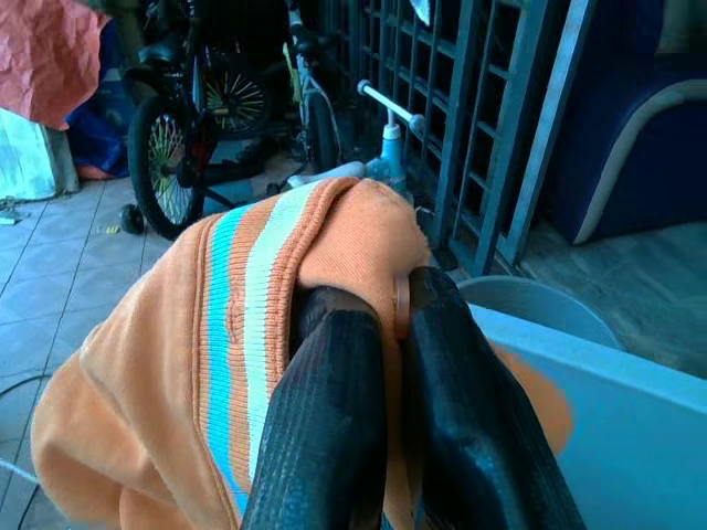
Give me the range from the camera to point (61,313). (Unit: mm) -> Maybe 1093 mm.
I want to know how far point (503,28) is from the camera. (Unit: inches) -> Estimated at 36.1 in.
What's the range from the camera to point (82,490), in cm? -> 14.6 cm from the camera.
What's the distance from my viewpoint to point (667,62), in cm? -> Looks like 95.2 cm.
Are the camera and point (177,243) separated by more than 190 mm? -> no
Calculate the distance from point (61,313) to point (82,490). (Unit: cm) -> Around 114.1 cm, point to point.
